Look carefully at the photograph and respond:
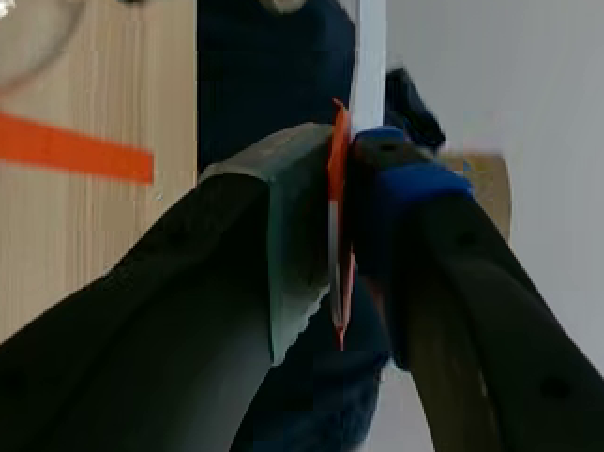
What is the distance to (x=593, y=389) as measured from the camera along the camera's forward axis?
0.066 metres

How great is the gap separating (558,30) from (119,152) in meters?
0.684

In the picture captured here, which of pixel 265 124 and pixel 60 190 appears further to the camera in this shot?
pixel 265 124

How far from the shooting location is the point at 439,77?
973 millimetres

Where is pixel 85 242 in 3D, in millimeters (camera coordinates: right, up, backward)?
(-101, -7, -369)

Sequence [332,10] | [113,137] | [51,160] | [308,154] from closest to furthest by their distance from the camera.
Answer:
[308,154], [51,160], [113,137], [332,10]

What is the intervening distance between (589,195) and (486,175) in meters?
0.575

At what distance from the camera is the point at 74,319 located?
77 millimetres

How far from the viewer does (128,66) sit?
0.410m

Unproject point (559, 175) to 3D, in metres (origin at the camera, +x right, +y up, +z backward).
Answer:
(0.384, 0.073, -1.056)

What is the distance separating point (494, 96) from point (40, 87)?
0.758m

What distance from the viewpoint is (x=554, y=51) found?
3.004 feet

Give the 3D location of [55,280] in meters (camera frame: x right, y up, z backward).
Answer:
(-0.106, -0.023, -0.346)

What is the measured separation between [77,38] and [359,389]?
36.0 cm

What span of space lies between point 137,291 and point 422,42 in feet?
2.988

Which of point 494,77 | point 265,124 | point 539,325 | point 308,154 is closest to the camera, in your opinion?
point 539,325

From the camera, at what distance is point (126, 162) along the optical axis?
408 mm

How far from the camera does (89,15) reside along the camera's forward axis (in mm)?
372

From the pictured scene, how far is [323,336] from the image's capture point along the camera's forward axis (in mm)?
547

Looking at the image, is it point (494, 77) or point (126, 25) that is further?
point (494, 77)

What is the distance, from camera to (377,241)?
0.359 ft

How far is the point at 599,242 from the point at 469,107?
0.341 meters

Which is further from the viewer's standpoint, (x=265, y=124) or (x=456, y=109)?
(x=456, y=109)
